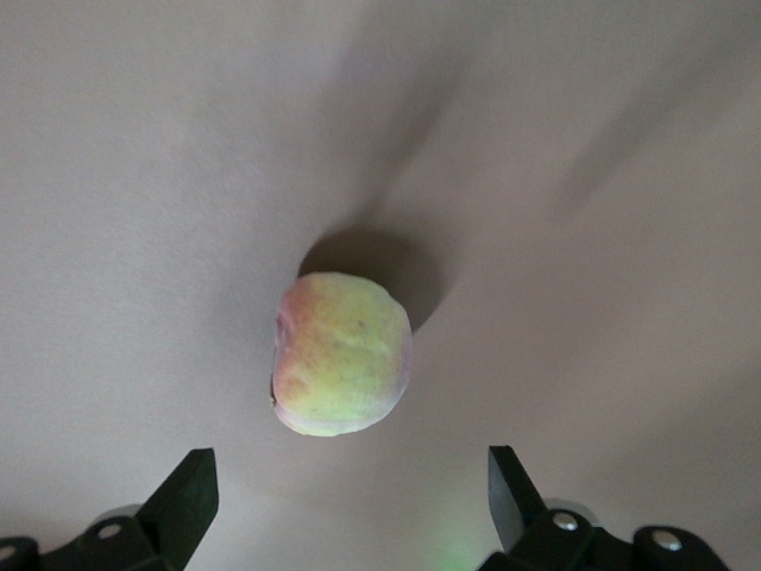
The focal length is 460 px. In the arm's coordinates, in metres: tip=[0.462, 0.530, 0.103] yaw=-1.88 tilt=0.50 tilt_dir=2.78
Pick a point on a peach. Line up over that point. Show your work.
Peach: at (341, 353)
Where the gripper would land: (359, 378)
Error right in the picture ≈ -0.007 m
Error up in the picture ≈ 0.009 m
Picture right, in the arm's axes = (cos(yaw), sin(yaw)) = (cos(-1.88), sin(-1.88)) = (-0.304, -0.953)
Picture up, in the arm's axes = (-sin(yaw), cos(yaw)) = (0.953, -0.304)
Move = error right * picture right + error up * picture up = -0.007 * (-0.304, -0.953) + 0.009 * (0.953, -0.304) = (0.011, 0.004) m
Goal = tip + move = (0.462, 0.530) + (0.011, 0.004) = (0.473, 0.534) m
Distance to move = sqrt(0.011^2 + 0.004^2) = 0.012 m
Lined up before moving (within 0.02 m)? 0.012 < 0.02, so yes
